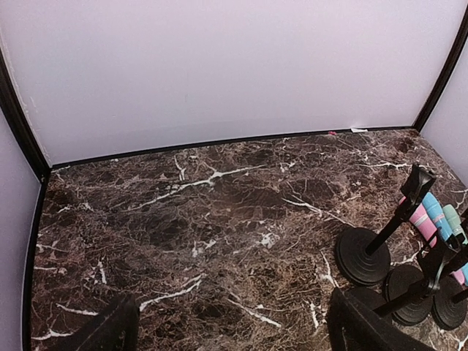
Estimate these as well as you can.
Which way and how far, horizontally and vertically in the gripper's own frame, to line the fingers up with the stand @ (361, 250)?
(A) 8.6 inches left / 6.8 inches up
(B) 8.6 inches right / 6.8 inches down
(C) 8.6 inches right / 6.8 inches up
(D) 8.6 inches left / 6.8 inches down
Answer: B
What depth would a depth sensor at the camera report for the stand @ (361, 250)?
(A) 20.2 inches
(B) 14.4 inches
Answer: B
